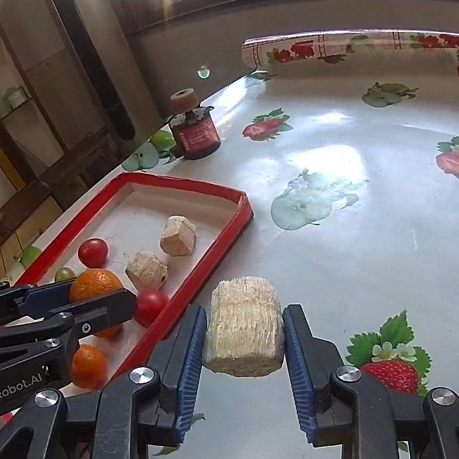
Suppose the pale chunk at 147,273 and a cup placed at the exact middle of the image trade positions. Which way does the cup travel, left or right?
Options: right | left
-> left
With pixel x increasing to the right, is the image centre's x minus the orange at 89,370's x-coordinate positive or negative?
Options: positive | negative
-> positive
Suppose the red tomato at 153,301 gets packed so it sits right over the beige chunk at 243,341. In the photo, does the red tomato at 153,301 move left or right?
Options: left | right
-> right
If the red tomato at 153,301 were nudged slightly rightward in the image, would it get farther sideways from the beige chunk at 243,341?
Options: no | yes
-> no
